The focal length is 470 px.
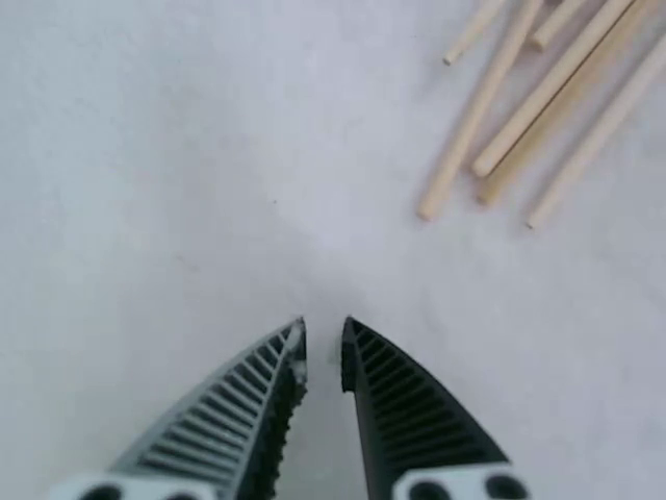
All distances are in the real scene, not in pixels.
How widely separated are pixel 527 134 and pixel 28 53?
0.633 feet

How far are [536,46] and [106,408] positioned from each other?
19.8cm

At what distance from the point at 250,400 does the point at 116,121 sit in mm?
131

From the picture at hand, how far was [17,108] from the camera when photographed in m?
0.192

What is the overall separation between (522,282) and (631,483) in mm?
68

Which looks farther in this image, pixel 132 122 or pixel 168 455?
pixel 132 122

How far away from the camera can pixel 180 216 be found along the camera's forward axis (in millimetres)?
176

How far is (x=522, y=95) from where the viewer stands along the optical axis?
0.152m

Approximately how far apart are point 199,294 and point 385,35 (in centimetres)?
11.2

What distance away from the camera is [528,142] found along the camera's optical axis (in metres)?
0.149

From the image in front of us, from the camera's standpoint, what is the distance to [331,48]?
16.5cm

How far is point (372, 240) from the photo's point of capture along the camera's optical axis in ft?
0.527

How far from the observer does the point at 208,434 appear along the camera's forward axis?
92 mm

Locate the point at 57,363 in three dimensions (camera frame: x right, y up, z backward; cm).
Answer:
(-10.5, -4.6, -18.6)

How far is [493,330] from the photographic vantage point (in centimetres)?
15.2

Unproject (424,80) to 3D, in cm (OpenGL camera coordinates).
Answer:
(3.3, 5.5, -15.8)

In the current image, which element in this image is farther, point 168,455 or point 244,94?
point 244,94

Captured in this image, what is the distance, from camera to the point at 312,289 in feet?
0.540

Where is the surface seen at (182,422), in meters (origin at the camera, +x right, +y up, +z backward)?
(-0.028, -0.035, -0.093)

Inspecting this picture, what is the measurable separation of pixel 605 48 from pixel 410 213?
0.077 metres
